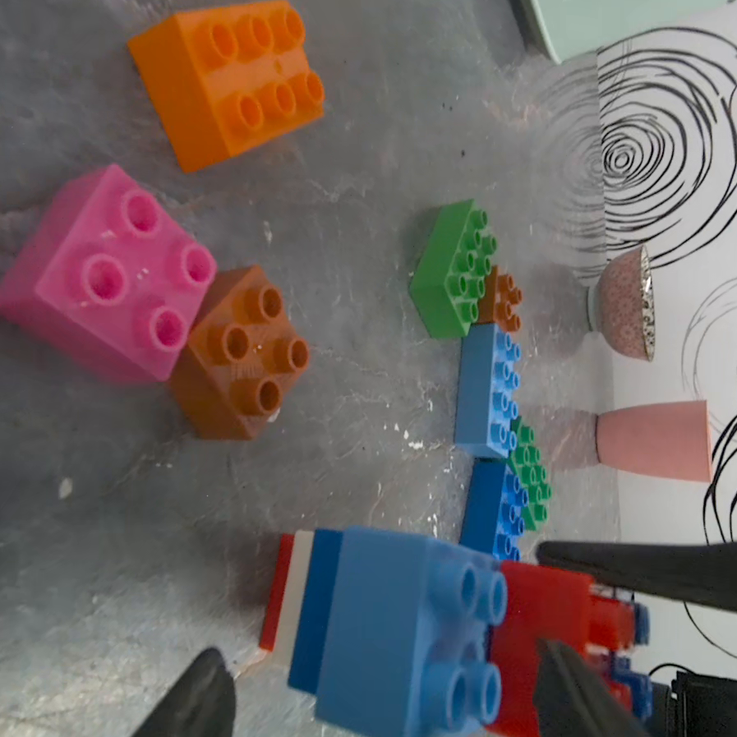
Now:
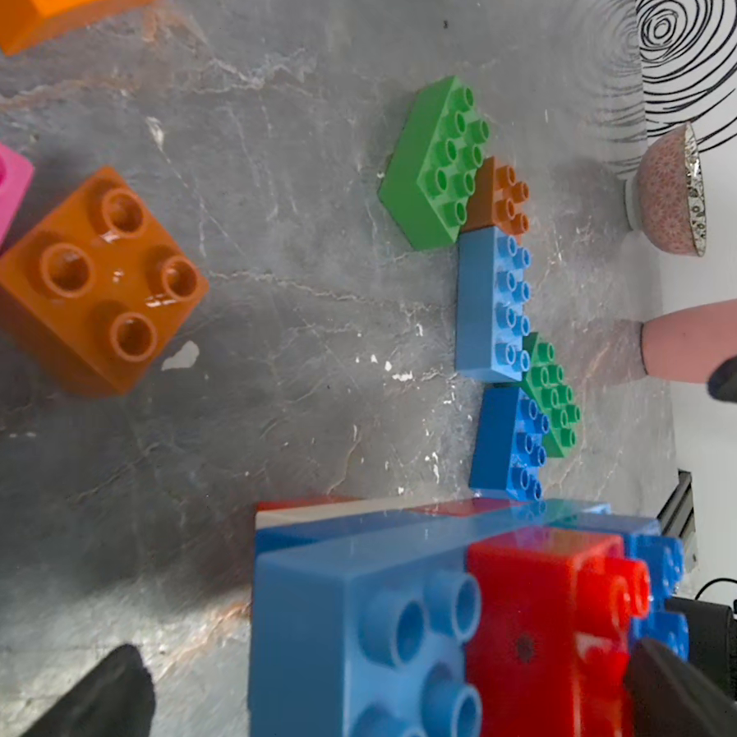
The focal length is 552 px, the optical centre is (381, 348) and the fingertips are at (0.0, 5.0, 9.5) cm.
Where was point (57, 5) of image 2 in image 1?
[240, 149]
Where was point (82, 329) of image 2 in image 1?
[237, 387]
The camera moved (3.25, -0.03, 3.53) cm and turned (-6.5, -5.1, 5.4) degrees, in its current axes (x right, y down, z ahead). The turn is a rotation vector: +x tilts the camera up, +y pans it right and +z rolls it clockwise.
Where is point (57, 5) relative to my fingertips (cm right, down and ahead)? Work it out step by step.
Match in image 1: (240, 149)
Lens distortion: small
Without the rotation = (240, 149) rotated by (6.5, 5.1, -5.4) degrees = (264, 93)
Disparity in x = 264 - 57 = 207 px
Pixels from centre = 264 - 381 = -117 px
Depth = (focal length * move right - pixels from centre * move ahead) / disparity = (552 * 3.25 - (-117) * 3.53) / 207 = (1794 - (-413.01)) / 207 = 2207.01 / 207 = 10.7 cm
Right of the camera ≈ -6.3 cm
Down from the camera ≈ -6.3 cm
From the fingertips = (right, down, depth) - fingertips = (-6.3, -6.3, 10.7) - (0.0, 5.0, 9.5) = (-6.3, -11.3, 1.2) cm
Would closing now pinch that exact spot? no
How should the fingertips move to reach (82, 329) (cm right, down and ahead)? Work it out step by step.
Match in image 1: (237, 387)
Lens distortion: small
Without the rotation = (237, 387) rotated by (6.5, 5.1, -5.4) degrees = (290, 335)
Disparity in x = 290 - 82 = 208 px
Pixels from centre = 290 - 381 = -91 px
Depth = (focal length * move right - pixels from centre * move ahead) / disparity = (552 * 3.25 - (-91) * 3.53) / 208 = (1794 - (-321.23)) / 208 = 2115.23 / 208 = 10.2 cm
Right of the camera = (x - centre x) * depth / focal length = (82 - 381) * 10.2 / 552 = -5.5 cm
Down from the camera = (y - centre y) * depth / focal length = (329 - 348) * 10.2 / 552 = -0.4 cm
From the fingertips = (right, down, depth) - fingertips = (-5.5, -0.4, 10.2) - (0.0, 5.0, 9.5) = (-5.5, -5.4, 0.7) cm
Would closing now pinch that exact spot? no
